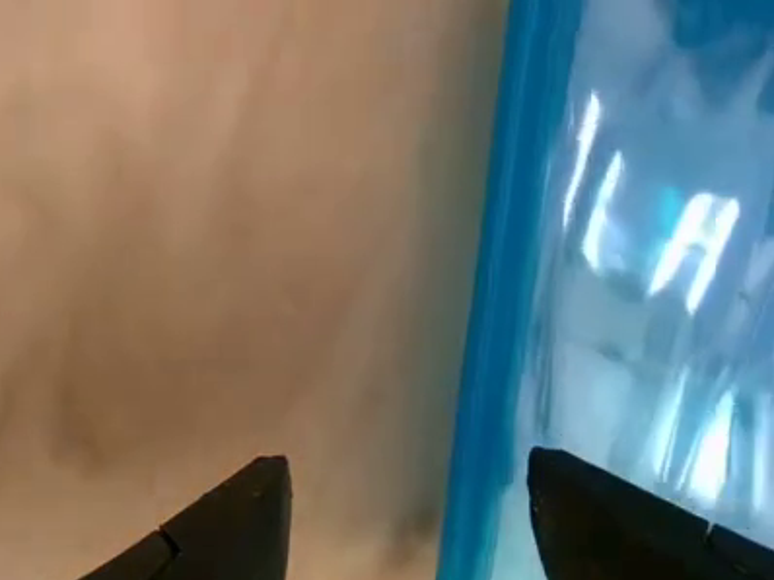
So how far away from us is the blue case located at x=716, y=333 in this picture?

158 millimetres

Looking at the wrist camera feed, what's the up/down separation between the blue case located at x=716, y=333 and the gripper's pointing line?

7 millimetres up

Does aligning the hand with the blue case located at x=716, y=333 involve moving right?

yes

